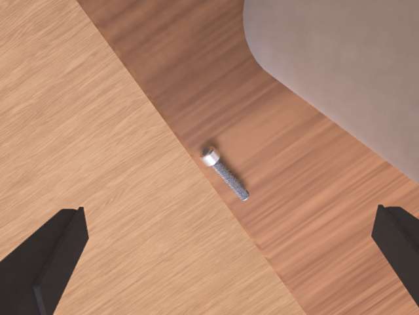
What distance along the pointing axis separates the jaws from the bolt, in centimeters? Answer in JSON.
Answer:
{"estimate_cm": 4.5}
